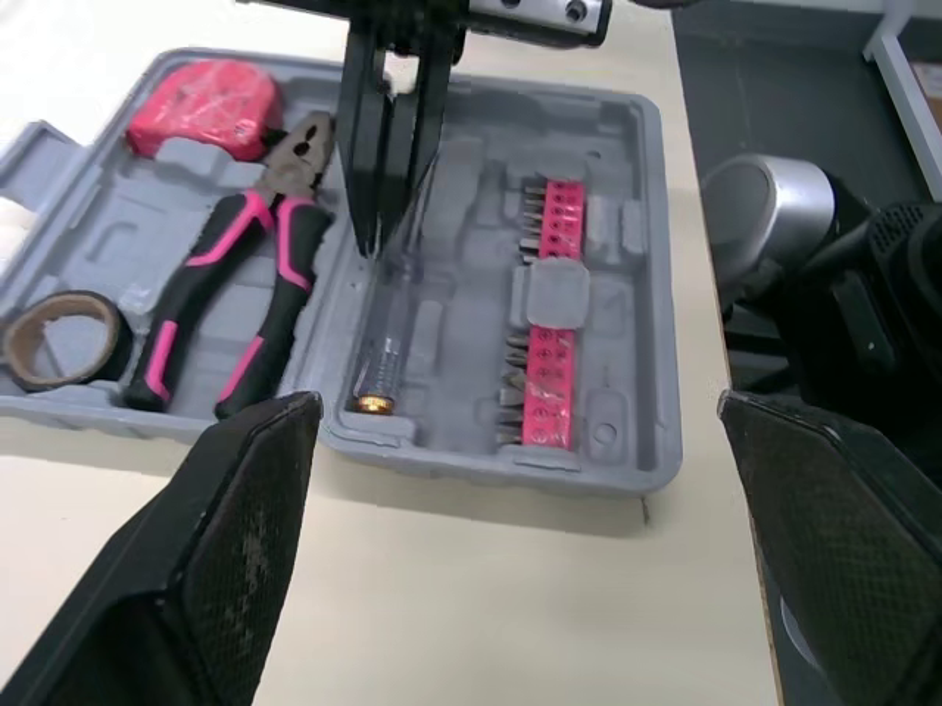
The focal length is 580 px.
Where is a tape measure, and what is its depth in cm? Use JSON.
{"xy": [206, 112], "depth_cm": 25.5}
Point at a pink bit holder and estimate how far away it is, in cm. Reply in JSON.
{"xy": [549, 386], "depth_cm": 19.2}
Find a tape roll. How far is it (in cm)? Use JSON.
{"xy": [58, 333], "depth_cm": 20.5}
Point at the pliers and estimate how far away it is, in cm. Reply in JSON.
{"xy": [286, 297], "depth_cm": 20.8}
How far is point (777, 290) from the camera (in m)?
0.346
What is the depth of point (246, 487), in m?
0.069
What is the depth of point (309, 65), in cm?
27.7
